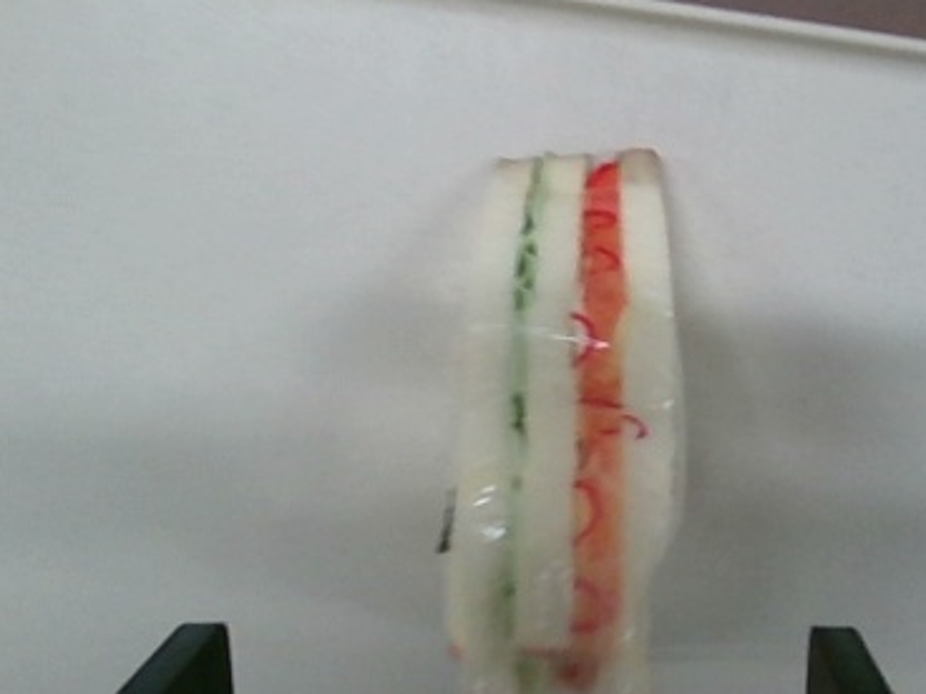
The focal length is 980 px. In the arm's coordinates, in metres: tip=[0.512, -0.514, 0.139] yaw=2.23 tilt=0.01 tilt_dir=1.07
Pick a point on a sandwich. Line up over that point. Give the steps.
Sandwich: pixel (562, 441)
Going straight down, the gripper lands at: (542, 533)
Offset right in the image ≈ 0.004 m
Offset up in the image ≈ 0.016 m
Image right, in the arm's axes = (cos(yaw), sin(yaw)) = (cos(2.23), sin(2.23)) = (-0.612, 0.790)
Image up, in the arm's axes = (-sin(yaw), cos(yaw)) = (-0.790, -0.612)
Move = offset right × image right + offset up × image up = 0.004 × (-0.612, 0.790) + 0.016 × (-0.790, -0.612) = (-0.015, -0.007) m
Target = tip + move = (0.512, -0.514) + (-0.015, -0.007) = (0.497, -0.521) m
Length of the move = √((-0.015)² + (-0.007)²) = 0.017 m
Lined up to begin with (within 0.02 m)? 0.017 < 0.02, so yes
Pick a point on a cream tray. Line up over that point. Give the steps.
Cream tray: pixel (167, 265)
Going straight down, the gripper lands at: (542, 533)
Offset right in the image ≈ -0.112 m
Offset up in the image ≈ 0.049 m
Image right, in the arm's axes = (cos(yaw), sin(yaw)) = (cos(2.23), sin(2.23)) = (-0.612, 0.790)
Image up, in the arm's axes = (-sin(yaw), cos(yaw)) = (-0.790, -0.612)
Move = offset right × image right + offset up × image up = -0.112 × (-0.612, 0.790) + 0.049 × (-0.790, -0.612) = (0.030, -0.118) m
Target = tip + move = (0.512, -0.514) + (0.030, -0.118) = (0.542, -0.632) m
Length of the move = √(0.030² + (-0.118)²) = 0.122 m
Lined up to begin with (within 0.02 m)? 0.122 ≥ 0.02, so no
